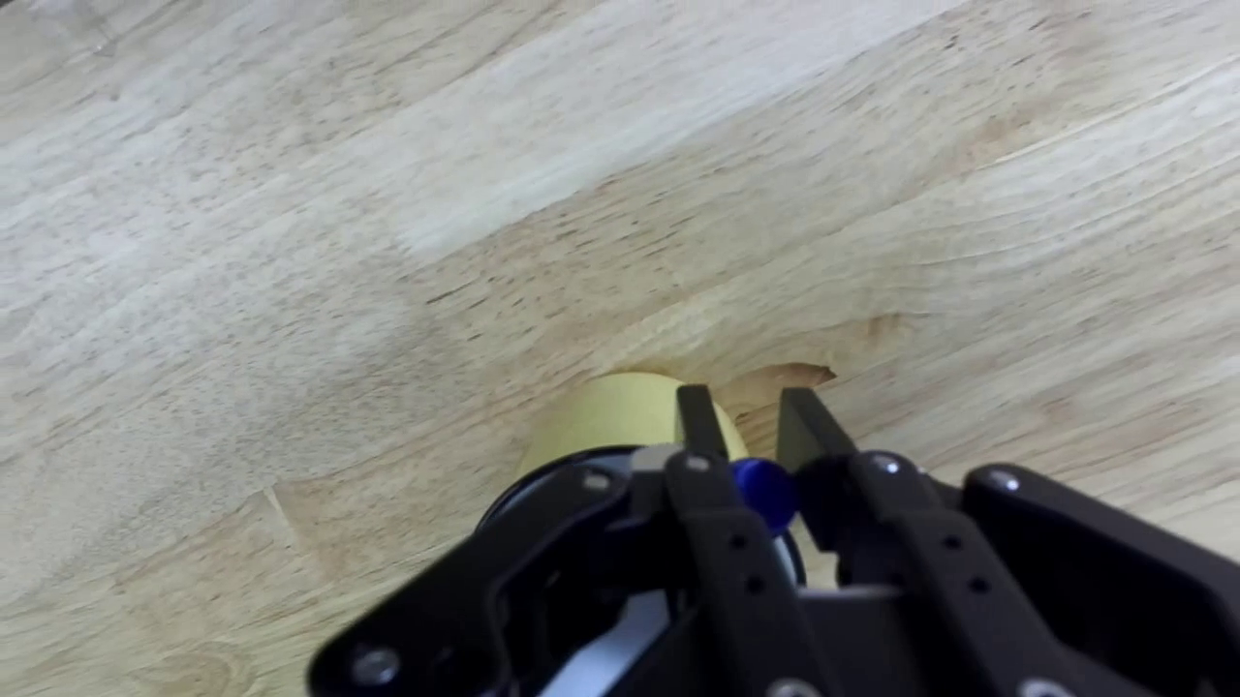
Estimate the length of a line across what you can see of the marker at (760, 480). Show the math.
Real size ≈ 1.7 cm
Opposite edges: (743, 459), (792, 518)
Apparent size = sqrt((792 - 743)^2 + (518 - 459)^2) = 77 px
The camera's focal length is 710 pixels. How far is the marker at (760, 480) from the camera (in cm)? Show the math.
Distance from the camera = focal length * real size / apparent size = 710 * 1.7 / 77 = 15.7 cm
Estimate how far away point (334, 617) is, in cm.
30.4
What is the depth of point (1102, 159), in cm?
24.1
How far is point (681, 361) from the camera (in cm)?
26.6
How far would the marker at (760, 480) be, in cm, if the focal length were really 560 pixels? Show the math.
Distance from the camera = focal length * real size / apparent size = 560 * 1.7 / 77 = 12.4 cm
